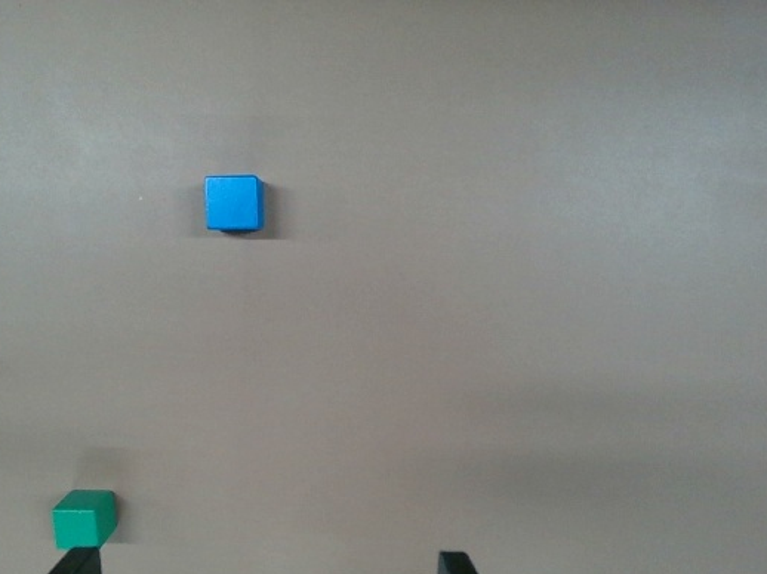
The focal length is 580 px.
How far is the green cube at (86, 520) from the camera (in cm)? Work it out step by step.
True size ≈ 6.7 cm
Edge pixels: (52, 520), (116, 520)
Apparent size = 116 − 52 = 64 px
Depth = focal length × true size / apparent size = 580 × 6.7 / 64 = 60.7 cm
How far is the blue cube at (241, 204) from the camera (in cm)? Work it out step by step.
True size ≈ 5.7 cm
Edge pixels: (205, 204), (265, 204)
Apparent size = 265 − 205 = 60 px
Depth = focal length × true size / apparent size = 580 × 5.7 / 60 = 55.1 cm
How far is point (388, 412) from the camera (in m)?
0.625
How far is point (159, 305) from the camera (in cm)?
61.2
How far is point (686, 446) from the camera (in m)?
0.617
